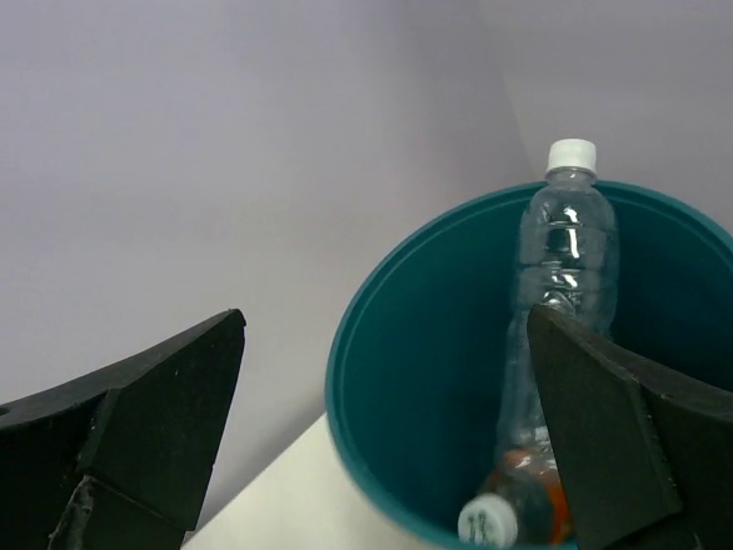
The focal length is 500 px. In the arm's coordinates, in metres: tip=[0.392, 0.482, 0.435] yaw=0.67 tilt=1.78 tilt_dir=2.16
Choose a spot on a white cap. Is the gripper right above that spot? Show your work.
White cap: pixel (500, 520)
Going straight down, the gripper lands at: (509, 518)
Gap right in the picture ≈ -0.004 m
Gap up in the picture ≈ 0.000 m
Picture right, in the arm's axes = (cos(yaw), sin(yaw)) = (cos(0.67), sin(0.67)) = (0.784, 0.621)
Picture up, in the arm's axes = (-sin(yaw), cos(yaw)) = (-0.621, 0.784)
Move = gap right × picture right + gap up × picture up = -0.004 × (0.784, 0.621) + 0.000 × (-0.621, 0.784) = (-0.003, -0.002) m
New position = tip + move = (0.392, 0.482) + (-0.003, -0.002) = (0.389, 0.480) m
Distance to move = √((-0.003)² + (-0.002)²) = 0.004 m
Lined up (within 0.02 m)? 0.004 < 0.02, so yes
